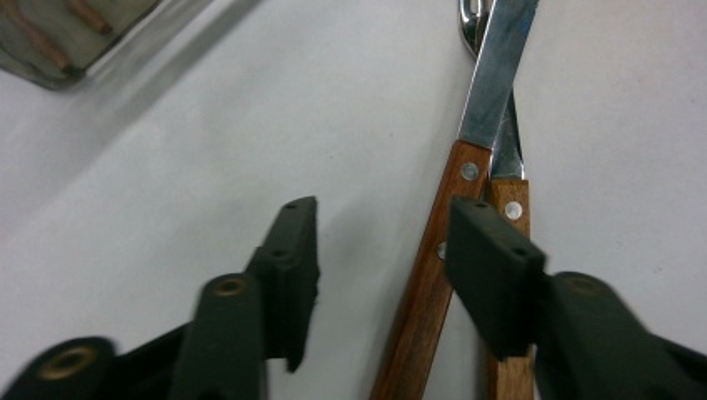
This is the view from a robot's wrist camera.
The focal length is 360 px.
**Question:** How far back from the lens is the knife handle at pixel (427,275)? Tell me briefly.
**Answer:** The range from the camera to the knife handle at pixel (427,275) is 4.7 in.

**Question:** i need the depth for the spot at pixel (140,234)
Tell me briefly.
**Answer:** The camera is separated from the spot at pixel (140,234) by 5.1 in.

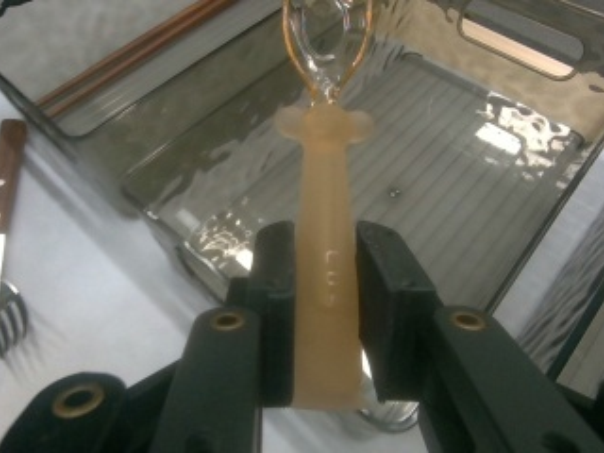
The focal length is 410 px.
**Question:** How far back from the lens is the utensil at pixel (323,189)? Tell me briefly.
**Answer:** The range from the camera to the utensil at pixel (323,189) is 3.5 in.

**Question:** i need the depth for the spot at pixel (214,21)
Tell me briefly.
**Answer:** The camera is separated from the spot at pixel (214,21) by 14.3 in.

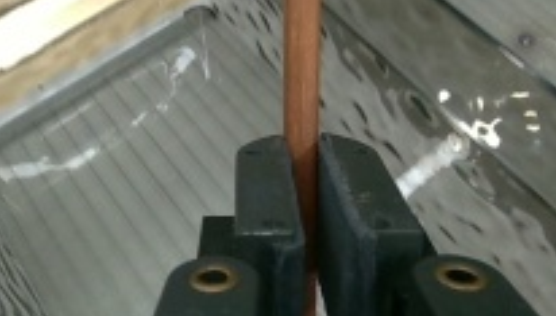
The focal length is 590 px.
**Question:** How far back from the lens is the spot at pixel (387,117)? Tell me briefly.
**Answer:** The range from the camera to the spot at pixel (387,117) is 9.0 in.

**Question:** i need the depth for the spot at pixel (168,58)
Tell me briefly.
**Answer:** The camera is separated from the spot at pixel (168,58) by 11.7 in.

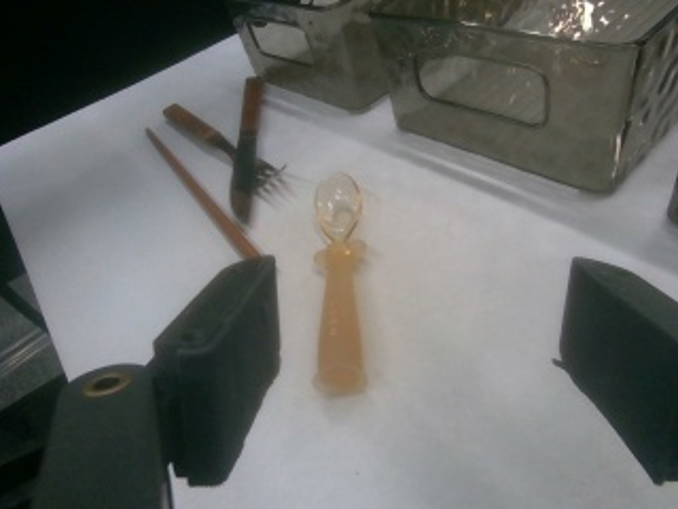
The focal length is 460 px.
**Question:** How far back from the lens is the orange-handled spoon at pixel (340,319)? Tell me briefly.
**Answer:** The range from the camera to the orange-handled spoon at pixel (340,319) is 7.8 in.

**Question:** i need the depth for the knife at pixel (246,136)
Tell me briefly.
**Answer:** The camera is separated from the knife at pixel (246,136) by 13.7 in.

